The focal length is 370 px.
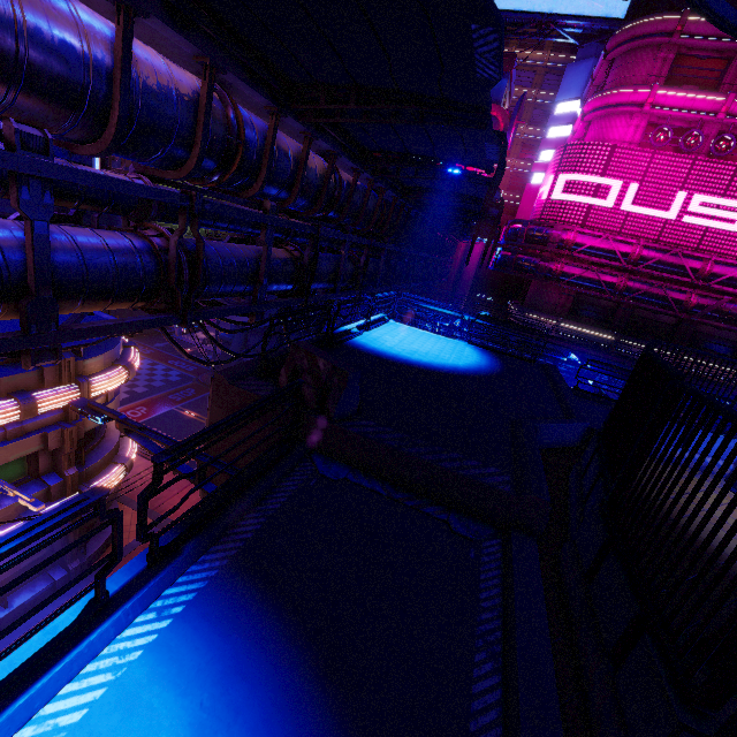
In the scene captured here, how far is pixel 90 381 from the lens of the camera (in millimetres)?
13070

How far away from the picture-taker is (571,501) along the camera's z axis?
6242 mm

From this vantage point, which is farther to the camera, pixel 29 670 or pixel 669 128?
pixel 669 128

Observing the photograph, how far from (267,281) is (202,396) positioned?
26.9 metres

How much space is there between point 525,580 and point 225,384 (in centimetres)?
545

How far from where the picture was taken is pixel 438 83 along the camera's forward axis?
244 inches

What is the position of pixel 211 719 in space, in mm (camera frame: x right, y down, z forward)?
(-1175, 2621, 2754)

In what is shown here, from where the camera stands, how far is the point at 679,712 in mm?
2488

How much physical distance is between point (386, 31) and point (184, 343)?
45.2 meters

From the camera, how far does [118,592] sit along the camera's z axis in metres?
3.30

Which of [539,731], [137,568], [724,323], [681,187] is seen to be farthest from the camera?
[724,323]

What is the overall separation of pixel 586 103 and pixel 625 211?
11080 mm

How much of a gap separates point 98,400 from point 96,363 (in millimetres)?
1870

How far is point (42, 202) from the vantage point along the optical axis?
455 cm

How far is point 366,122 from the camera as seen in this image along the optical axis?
7.95m

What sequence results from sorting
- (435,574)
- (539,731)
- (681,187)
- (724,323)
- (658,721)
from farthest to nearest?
(724,323), (681,187), (435,574), (539,731), (658,721)

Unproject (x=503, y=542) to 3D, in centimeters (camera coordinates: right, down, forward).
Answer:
(193, 249, 526)

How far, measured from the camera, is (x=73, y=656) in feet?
9.18

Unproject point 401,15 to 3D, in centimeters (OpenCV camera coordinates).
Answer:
(41, -441, 461)

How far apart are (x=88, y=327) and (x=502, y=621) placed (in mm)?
6831

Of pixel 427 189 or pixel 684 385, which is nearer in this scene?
pixel 684 385

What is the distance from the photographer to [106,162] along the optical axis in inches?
600

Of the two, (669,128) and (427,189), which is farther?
(669,128)
